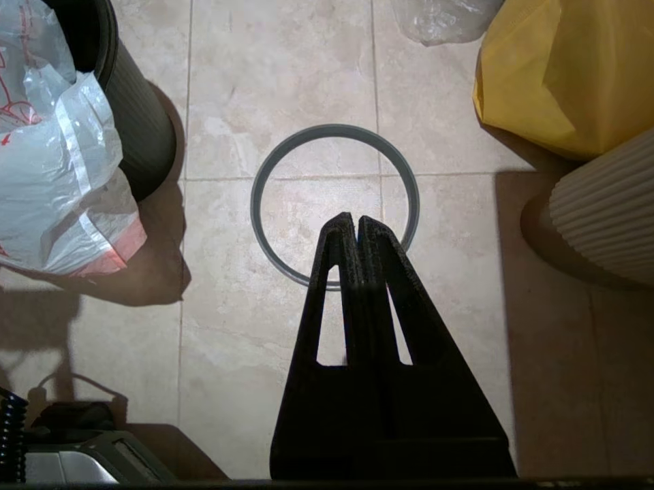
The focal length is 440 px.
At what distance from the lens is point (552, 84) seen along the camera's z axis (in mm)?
553

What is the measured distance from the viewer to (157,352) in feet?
2.071

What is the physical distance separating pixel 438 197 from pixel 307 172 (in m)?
0.203

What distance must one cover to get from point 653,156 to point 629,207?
6.0cm

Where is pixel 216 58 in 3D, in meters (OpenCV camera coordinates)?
(-0.178, -0.300, 0.698)

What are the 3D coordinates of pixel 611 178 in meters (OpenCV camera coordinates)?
(0.298, -0.070, 0.458)

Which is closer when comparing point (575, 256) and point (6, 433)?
point (6, 433)

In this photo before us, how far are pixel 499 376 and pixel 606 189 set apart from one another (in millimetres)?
301

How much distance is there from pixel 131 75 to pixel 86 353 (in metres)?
0.398

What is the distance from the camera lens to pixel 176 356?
2.068 ft

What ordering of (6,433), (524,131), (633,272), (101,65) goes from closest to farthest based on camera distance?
(6,433)
(101,65)
(633,272)
(524,131)

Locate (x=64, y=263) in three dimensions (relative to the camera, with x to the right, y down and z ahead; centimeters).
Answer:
(-25.6, 1.8, 42.0)

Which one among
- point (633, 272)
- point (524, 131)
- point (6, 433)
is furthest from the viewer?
point (524, 131)

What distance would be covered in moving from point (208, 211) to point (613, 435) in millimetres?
673

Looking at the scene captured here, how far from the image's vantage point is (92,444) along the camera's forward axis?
0.387 metres

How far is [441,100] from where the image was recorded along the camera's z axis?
0.689m

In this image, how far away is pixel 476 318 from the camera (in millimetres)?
642

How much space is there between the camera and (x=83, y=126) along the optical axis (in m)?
0.398

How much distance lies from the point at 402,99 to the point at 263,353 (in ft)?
1.458

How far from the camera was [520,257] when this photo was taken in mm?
657

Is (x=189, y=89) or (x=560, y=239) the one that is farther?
(x=189, y=89)

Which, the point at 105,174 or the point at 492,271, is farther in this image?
the point at 492,271

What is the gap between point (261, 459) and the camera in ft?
1.991
